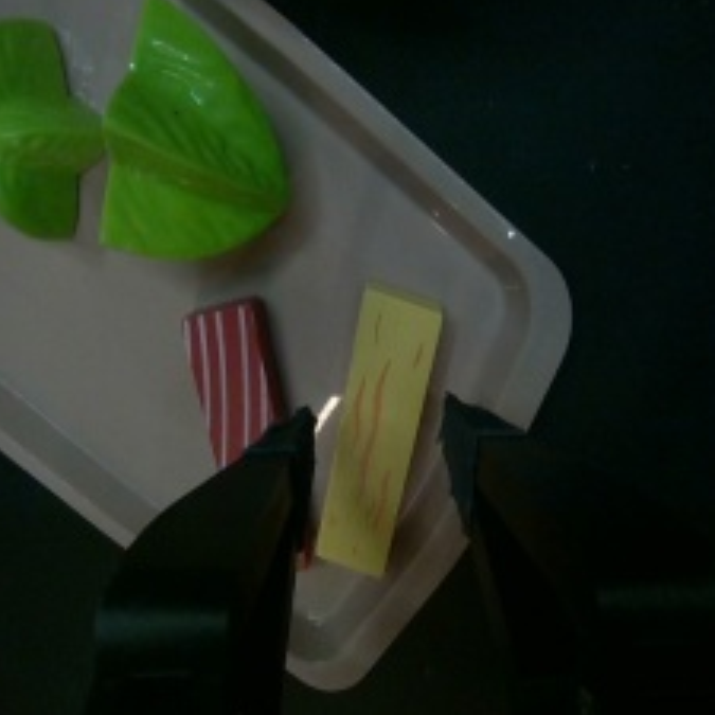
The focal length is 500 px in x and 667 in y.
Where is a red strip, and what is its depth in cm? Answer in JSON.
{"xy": [239, 379], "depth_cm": 16.5}
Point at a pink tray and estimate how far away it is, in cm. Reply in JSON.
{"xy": [503, 265], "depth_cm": 15.3}
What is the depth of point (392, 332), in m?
0.156
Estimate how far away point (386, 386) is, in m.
0.160
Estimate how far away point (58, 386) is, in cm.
18.6
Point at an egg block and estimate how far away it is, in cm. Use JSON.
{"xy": [379, 424], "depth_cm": 16.2}
